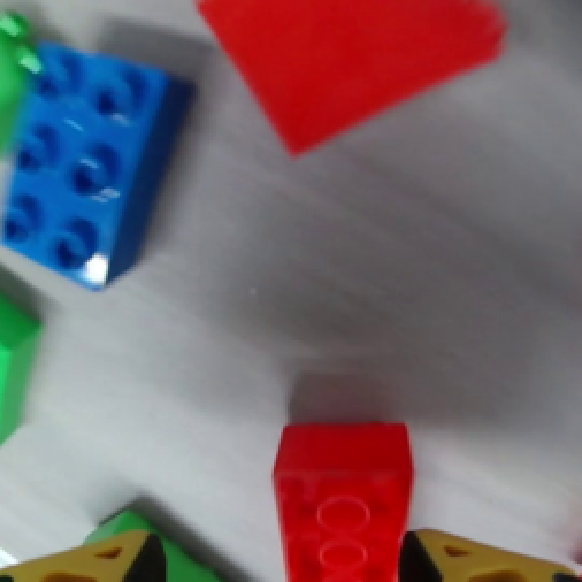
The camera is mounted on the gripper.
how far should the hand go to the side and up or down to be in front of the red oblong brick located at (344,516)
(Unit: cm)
right: 1.1 cm, then up: 0.3 cm
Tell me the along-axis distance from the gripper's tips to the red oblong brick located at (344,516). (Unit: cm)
1.0 cm
